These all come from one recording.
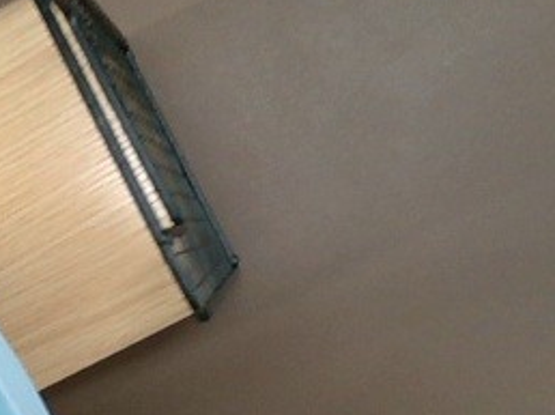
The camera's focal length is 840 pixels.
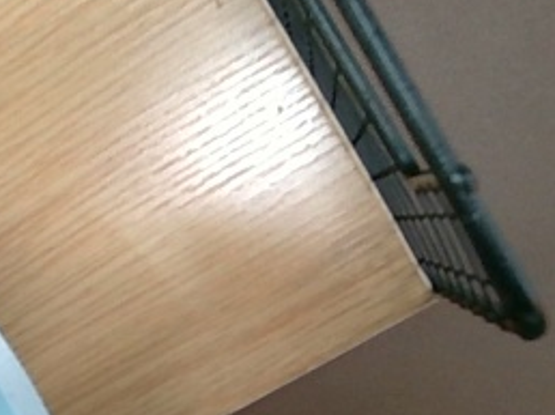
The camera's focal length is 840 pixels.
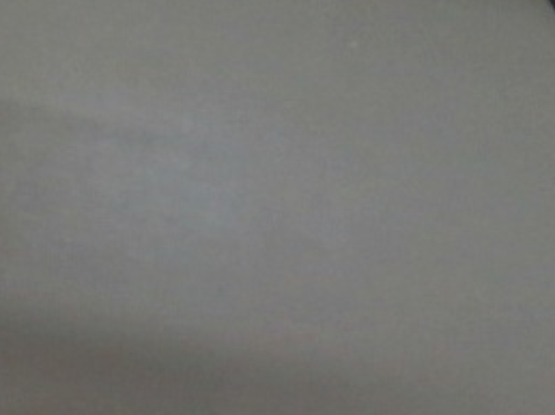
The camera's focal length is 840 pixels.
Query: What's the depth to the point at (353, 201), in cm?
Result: 64.0
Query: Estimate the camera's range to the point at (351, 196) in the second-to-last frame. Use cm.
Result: 23.2
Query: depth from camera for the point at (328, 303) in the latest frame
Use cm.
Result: 63.4
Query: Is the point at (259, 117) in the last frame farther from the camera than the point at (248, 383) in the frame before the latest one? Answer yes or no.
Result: Yes
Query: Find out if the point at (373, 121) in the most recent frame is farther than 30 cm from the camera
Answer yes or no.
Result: Yes
